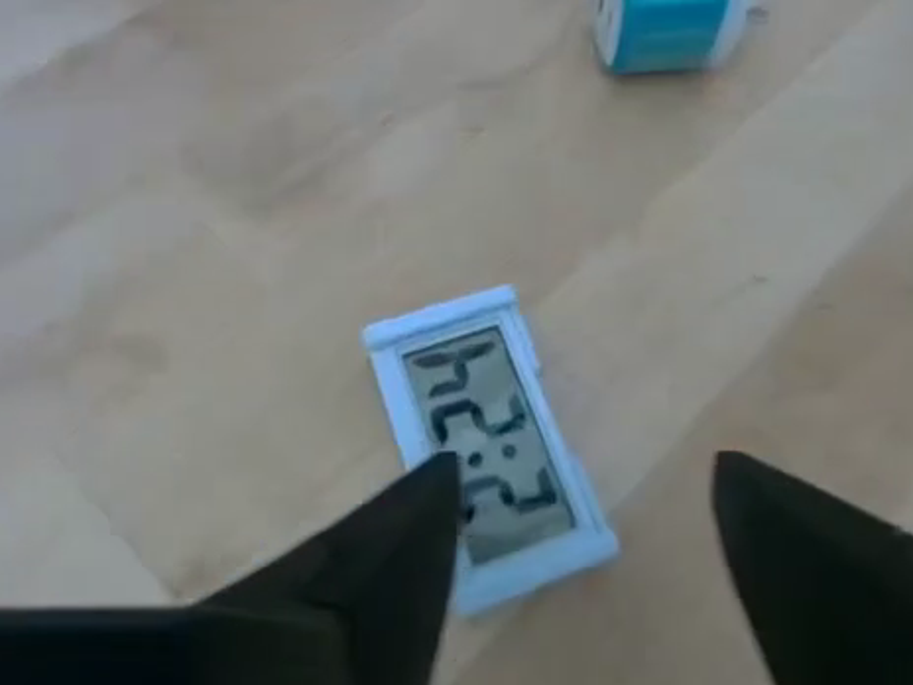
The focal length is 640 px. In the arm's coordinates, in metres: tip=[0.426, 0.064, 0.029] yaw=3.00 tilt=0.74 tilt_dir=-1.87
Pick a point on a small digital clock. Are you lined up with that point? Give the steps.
Small digital clock: at (485, 451)
Going straight down, the gripper lands at: (561, 492)
Offset right in the picture ≈ -0.015 m
Offset up in the picture ≈ 0.008 m
Picture right, in the arm's axes = (cos(yaw), sin(yaw)) = (cos(3.00), sin(3.00)) = (-0.990, 0.141)
Picture up, in the arm's axes = (-sin(yaw), cos(yaw)) = (-0.141, -0.990)
Move = offset right × picture right + offset up × picture up = -0.015 × (-0.990, 0.141) + 0.008 × (-0.141, -0.990) = (0.014, -0.010) m
New position = tip + move = (0.426, 0.064) + (0.014, -0.010) = (0.440, 0.054) m
Length of the move = √(0.014² + (-0.010)²) = 0.017 m
Lined up (within 0.02 m)? 0.017 < 0.02, so yes
